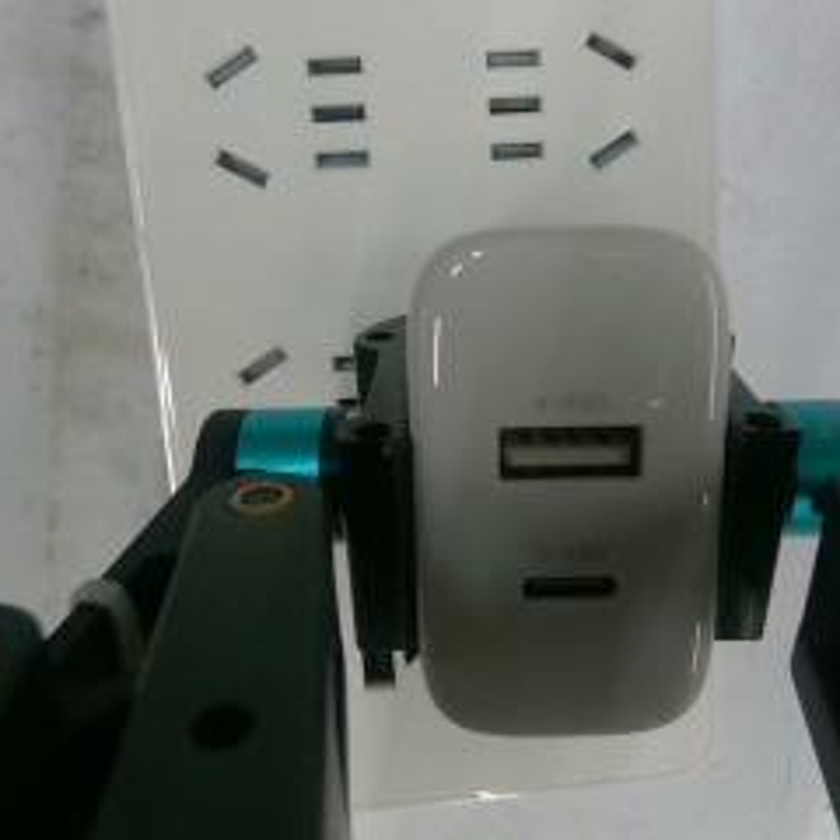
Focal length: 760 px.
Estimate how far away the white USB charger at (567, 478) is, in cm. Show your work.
Physical span: about 6.1 cm
Edge pixels: (567, 229), (567, 733)
Span in the image = 733 - 229 = 504 px
Depth = focal length * physical span / span in the image = 760 * 6.1 / 504 = 9.2 cm
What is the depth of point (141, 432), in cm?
14.4
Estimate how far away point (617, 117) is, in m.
0.111
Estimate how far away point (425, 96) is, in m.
0.109
